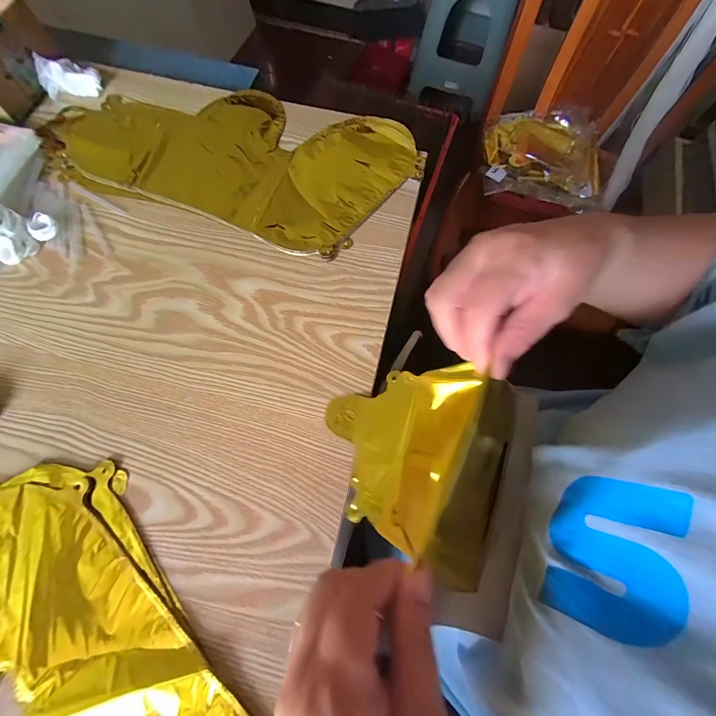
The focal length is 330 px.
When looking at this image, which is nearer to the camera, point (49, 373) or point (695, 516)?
point (695, 516)

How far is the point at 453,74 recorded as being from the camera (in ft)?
4.765

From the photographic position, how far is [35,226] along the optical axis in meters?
0.352

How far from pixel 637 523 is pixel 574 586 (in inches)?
1.83

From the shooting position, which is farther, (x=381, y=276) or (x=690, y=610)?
(x=381, y=276)

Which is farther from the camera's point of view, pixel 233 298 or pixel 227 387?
pixel 233 298

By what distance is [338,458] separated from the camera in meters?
0.292

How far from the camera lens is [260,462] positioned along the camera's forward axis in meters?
0.290

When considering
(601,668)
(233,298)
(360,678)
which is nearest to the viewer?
(360,678)

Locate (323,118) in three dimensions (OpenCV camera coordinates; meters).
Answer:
(-0.046, -0.322, 0.437)

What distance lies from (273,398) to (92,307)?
0.216 meters

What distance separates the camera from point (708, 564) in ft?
0.454

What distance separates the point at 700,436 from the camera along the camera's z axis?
0.157 metres

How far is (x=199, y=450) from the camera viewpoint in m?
0.293

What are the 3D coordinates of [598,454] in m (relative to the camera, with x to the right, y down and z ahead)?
(0.138, 0.055, 0.186)

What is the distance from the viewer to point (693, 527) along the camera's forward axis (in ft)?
0.477

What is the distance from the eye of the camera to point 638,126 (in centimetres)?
72.3

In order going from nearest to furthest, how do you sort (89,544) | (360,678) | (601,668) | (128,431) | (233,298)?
(360,678), (601,668), (89,544), (128,431), (233,298)

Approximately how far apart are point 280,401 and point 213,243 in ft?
0.657

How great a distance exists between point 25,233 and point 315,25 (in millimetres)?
2170

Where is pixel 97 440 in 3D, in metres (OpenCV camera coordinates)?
(-0.236, 0.075, 0.295)

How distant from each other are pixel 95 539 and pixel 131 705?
0.116 metres

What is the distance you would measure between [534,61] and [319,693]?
1.612m
